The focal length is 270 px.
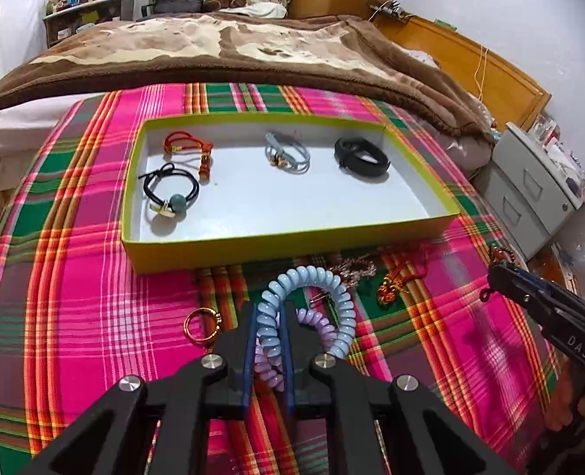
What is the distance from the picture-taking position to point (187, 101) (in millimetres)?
301

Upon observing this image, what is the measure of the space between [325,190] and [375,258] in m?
0.076

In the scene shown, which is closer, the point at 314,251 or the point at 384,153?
the point at 314,251

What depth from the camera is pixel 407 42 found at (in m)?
1.333

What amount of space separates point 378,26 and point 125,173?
7.111 feet

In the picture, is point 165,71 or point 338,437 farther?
point 165,71

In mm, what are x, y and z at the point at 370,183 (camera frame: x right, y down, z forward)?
(81, -56, 267)

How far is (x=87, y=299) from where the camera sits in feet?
0.428

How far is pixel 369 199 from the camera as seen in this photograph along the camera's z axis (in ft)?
0.819

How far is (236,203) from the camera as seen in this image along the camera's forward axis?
206 mm

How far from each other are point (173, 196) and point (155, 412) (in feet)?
0.503

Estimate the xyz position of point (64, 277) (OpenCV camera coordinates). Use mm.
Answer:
(-153, 27, 132)

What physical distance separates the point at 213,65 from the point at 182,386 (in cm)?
54.9

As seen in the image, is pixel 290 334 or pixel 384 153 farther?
pixel 384 153

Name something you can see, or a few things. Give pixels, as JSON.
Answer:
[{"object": "red cord bracelet", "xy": [188, 145]}, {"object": "pinkish bead chain", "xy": [352, 271]}, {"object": "brown blanket", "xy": [227, 49]}, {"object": "red-gold knotted cord", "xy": [393, 284]}, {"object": "black wristband", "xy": [363, 156]}, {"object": "gold ring", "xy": [203, 326]}]

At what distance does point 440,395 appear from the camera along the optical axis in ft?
0.482

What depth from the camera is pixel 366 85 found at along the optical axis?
21.39 inches

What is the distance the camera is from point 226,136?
0.818 ft
